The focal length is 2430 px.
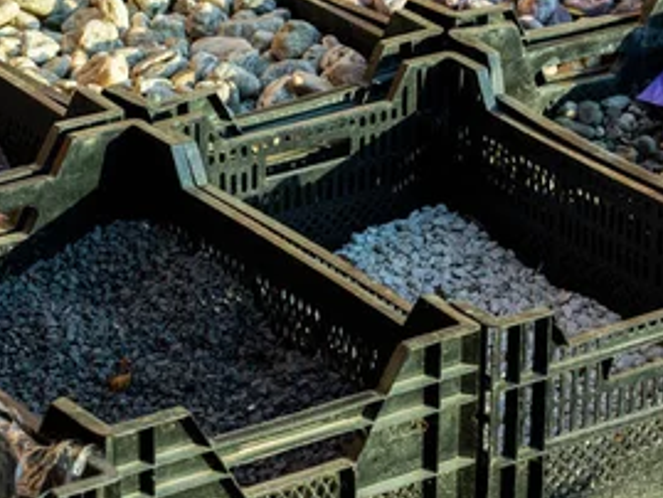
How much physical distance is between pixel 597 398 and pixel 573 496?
0.63ft

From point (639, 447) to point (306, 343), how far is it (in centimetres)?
67

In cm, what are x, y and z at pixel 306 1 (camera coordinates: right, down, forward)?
(-6, -62, 608)

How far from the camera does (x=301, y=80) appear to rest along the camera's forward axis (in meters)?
5.64

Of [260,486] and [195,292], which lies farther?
[195,292]

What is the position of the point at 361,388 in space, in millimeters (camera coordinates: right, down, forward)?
(55, 258, 4503)

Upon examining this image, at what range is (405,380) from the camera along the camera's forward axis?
161 inches

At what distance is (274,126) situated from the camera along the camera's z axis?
5201mm

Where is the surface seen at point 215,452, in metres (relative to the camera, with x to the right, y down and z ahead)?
(-0.19, 0.33, 3.88)

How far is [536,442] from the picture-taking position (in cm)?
430

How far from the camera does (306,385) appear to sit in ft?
15.0

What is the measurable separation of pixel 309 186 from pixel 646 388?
1.13 meters

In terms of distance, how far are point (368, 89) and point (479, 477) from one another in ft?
4.60

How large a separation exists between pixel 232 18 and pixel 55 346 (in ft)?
5.04

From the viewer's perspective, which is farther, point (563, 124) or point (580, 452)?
point (563, 124)

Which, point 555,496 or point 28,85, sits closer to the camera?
point 555,496

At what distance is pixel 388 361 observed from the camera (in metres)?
4.32

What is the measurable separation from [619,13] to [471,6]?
37cm

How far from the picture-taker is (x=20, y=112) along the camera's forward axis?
5.44 metres

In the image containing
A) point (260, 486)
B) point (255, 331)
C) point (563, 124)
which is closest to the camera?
point (260, 486)

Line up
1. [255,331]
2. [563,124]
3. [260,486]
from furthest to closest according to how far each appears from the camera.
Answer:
[563,124]
[255,331]
[260,486]

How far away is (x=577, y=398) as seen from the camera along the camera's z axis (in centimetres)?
434

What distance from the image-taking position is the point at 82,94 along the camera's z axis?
5.13 meters
